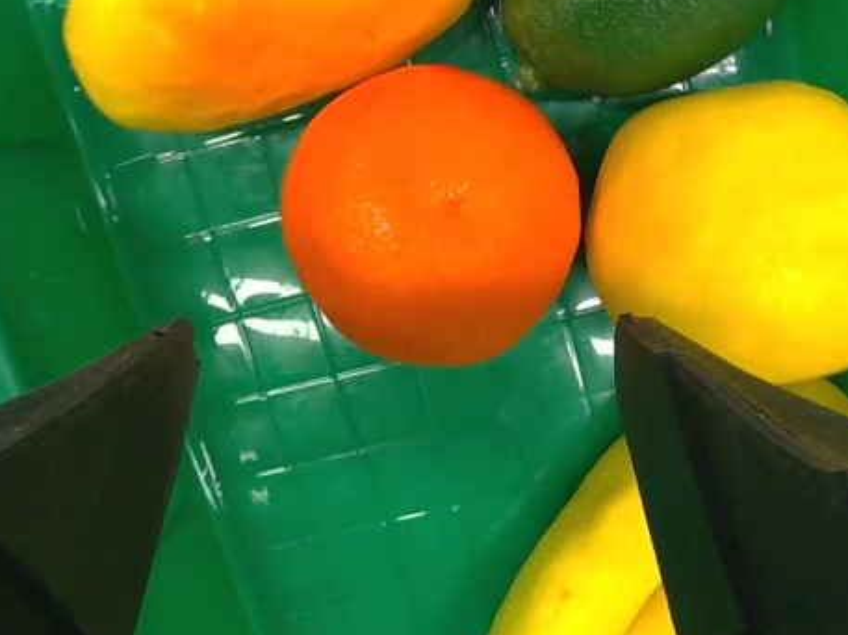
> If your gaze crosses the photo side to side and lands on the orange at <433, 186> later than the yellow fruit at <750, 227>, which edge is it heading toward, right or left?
left
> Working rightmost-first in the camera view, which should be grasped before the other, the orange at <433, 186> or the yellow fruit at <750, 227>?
the yellow fruit
